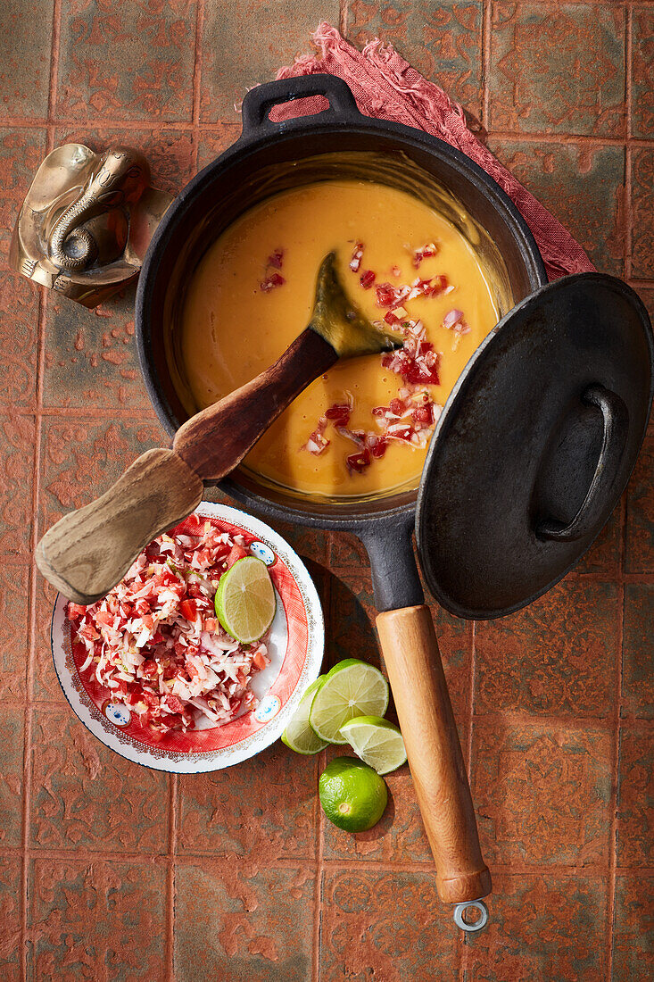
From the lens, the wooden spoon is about 61.8 centimeters away.
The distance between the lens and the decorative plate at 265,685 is 78.0 centimeters.
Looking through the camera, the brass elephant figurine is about 77.0 centimeters away.
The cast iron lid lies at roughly 61.3 centimeters from the camera.
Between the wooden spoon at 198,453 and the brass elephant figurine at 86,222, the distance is 24.7 centimeters.
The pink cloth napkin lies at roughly 79.2 centimeters from the camera.
